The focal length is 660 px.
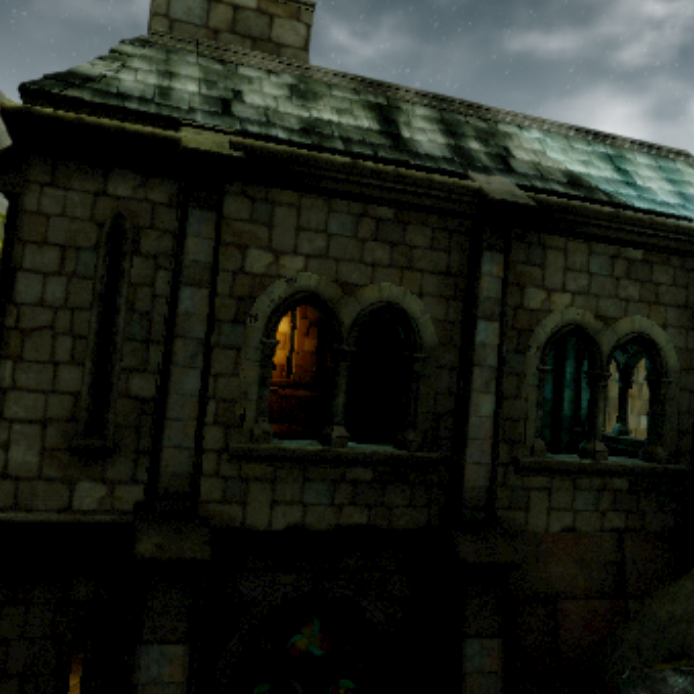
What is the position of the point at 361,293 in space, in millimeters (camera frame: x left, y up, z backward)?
(-153, 670, -7982)

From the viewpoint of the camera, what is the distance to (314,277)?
7776mm

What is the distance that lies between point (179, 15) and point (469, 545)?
790 cm

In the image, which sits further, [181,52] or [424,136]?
[424,136]

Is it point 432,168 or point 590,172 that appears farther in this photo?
point 590,172

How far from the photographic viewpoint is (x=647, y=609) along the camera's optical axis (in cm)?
848

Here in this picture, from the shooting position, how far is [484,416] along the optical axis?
8.44m

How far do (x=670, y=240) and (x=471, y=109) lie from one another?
3.45 meters

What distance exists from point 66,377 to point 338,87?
5.40 metres

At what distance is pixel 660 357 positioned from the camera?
961 cm

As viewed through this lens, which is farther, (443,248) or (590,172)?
(590,172)

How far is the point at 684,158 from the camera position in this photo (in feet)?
37.6

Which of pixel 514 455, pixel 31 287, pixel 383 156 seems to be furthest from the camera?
pixel 514 455

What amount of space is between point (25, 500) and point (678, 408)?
8670 mm

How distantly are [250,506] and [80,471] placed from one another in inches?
75.3

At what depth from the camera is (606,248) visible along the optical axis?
365 inches

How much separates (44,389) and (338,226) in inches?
151

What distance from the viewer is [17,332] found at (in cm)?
676

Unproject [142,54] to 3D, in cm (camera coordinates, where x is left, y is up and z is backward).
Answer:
(261, 373, -802)

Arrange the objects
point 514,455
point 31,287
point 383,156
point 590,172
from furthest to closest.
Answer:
point 590,172, point 514,455, point 383,156, point 31,287

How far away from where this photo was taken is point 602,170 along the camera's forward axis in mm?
10180

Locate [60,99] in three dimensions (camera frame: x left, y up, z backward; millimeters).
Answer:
(3134, 2713, -6849)

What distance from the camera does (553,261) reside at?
897cm
